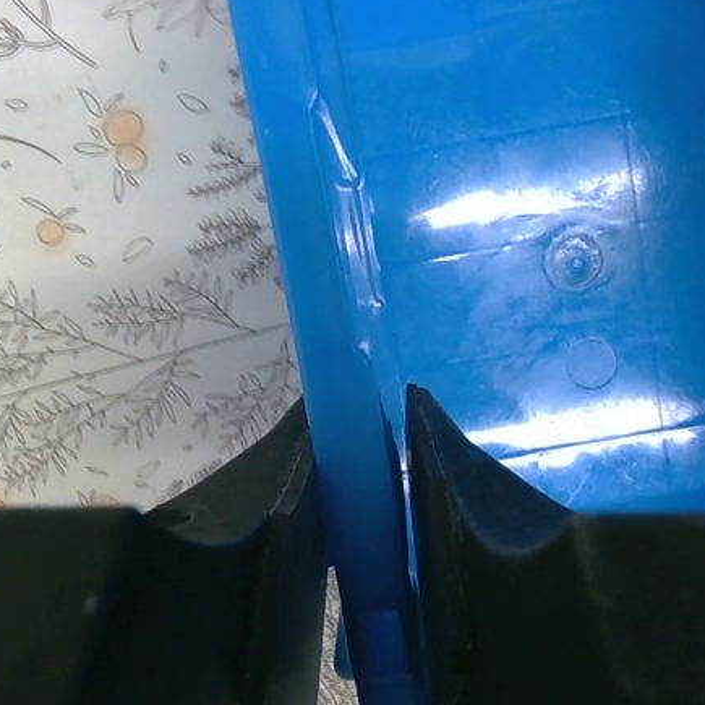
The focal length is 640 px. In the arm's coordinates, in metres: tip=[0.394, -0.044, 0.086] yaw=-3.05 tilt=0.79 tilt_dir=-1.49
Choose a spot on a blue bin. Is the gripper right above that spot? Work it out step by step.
Blue bin: pixel (589, 183)
Going straight down, the gripper lands at: (373, 400)
Error right in the image ≈ 0.070 m
Error up in the image ≈ 0.058 m
Image right, in the arm's axes = (cos(yaw), sin(yaw)) = (cos(-3.05), sin(-3.05)) = (-0.996, -0.091)
Image up, in the arm's axes = (-sin(yaw), cos(yaw)) = (0.091, -0.996)
Move = error right × image right + error up × image up = 0.070 × (-0.996, -0.091) + 0.058 × (0.091, -0.996) = (-0.064, -0.064) m
Target = tip + move = (0.394, -0.044) + (-0.064, -0.064) = (0.330, -0.108) m
Distance to move = √((-0.064)² + (-0.064)²) = 0.091 m
Lined up (within 0.02 m)? 0.091 ≥ 0.02, so no
